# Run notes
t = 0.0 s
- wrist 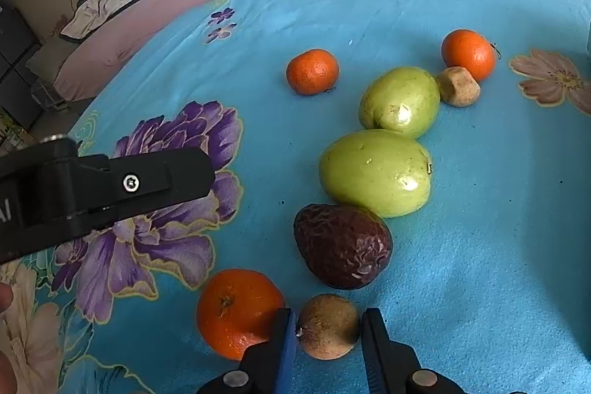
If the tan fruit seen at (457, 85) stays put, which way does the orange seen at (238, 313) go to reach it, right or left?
right

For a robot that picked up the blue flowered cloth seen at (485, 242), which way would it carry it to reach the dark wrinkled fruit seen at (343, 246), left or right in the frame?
left

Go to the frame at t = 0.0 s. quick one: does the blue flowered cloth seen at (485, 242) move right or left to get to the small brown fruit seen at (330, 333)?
left

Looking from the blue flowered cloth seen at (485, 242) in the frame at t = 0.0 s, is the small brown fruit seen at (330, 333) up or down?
down

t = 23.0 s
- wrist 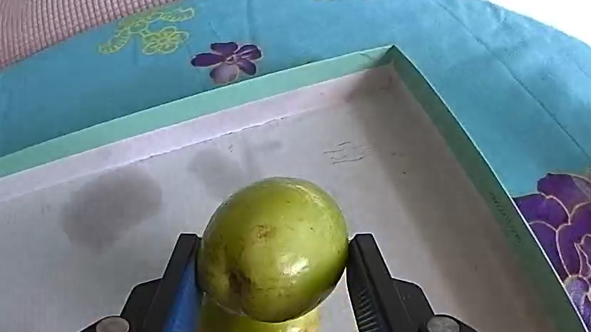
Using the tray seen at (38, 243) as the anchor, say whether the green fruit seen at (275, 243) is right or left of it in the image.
right

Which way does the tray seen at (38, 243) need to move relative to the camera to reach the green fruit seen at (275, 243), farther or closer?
closer

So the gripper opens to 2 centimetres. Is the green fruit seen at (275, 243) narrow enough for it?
no

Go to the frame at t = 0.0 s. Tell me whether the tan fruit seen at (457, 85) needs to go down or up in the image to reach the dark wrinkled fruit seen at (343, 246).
down

